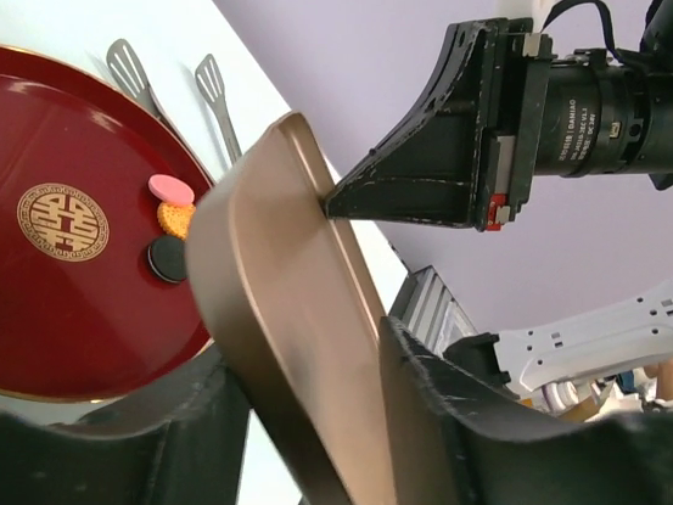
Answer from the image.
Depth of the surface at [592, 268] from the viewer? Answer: Roughly 0.783 m
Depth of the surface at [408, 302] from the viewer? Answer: Roughly 0.778 m
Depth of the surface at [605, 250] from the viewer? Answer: Roughly 0.762 m
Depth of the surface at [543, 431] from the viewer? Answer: Roughly 0.064 m
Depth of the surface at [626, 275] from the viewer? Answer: Roughly 0.768 m
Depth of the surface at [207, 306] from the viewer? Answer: Roughly 0.102 m
